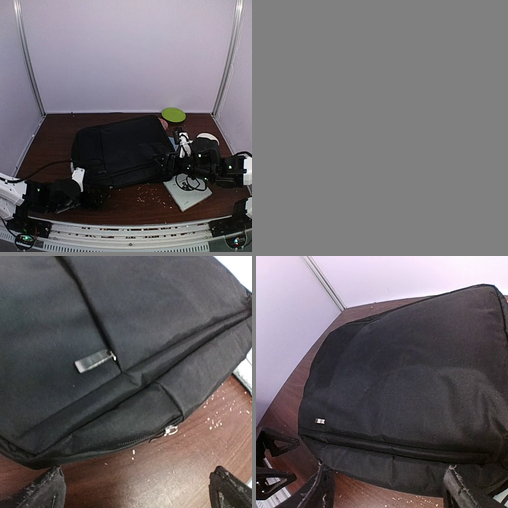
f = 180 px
Input: What's the distance between the small metal zip puller at (172,430) and the student bag at (68,324) (cm)?
Output: 10.8 cm.
Input: Checking: how far is the student bag at (68,324) from my camera right now (cm)?
Output: 11.6 cm.
Input: Where along the depth axis is the small metal zip puller at (172,430), counting from the camera (cm)?
Output: 12.6 cm.
Input: Is the distance from the camera to the surface at (70,354) greater than the distance to the surface at (234,345)? True or false?
Output: False.
Input: Does the surface at (237,494) lie farther from the camera than the surface at (170,463)? True or false?
Output: False.
Input: How far into the scene is the surface at (75,396), counting from the camera (cm)?
Output: 11.1 cm.
Input: Estimate the distance that separates the surface at (234,345) and the surface at (70,354). Report lengths in cm.
Output: 17.5 cm.
